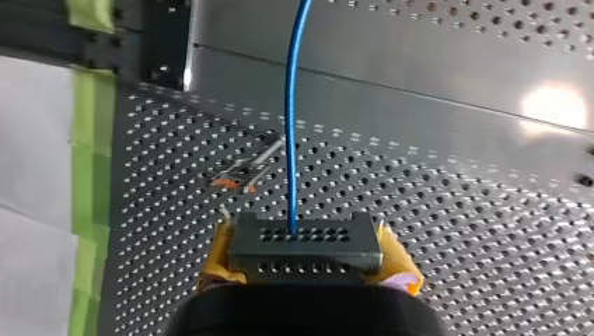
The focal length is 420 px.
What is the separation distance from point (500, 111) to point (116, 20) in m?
0.41

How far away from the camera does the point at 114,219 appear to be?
526 millimetres

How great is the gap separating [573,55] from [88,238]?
1.882ft

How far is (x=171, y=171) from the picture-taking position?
0.49 metres

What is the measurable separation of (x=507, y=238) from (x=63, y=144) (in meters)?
0.52

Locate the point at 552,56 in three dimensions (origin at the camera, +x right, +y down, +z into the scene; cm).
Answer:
(23.2, -11.3, 38.8)

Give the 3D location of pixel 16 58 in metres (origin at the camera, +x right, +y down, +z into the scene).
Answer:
(-0.328, -0.141, 0.490)

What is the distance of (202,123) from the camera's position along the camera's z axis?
0.47m

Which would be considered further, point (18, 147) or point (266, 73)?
point (18, 147)

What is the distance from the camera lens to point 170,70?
453mm

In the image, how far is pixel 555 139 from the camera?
407 millimetres

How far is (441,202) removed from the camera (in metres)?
0.45

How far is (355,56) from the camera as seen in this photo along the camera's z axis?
0.42 metres

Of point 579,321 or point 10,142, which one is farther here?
point 10,142

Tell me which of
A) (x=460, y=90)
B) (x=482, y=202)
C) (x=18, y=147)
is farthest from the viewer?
(x=18, y=147)

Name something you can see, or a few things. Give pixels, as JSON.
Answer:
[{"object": "connector", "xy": [304, 245]}]

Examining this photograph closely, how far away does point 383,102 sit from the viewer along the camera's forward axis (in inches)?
16.81

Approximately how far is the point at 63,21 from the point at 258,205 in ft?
0.97
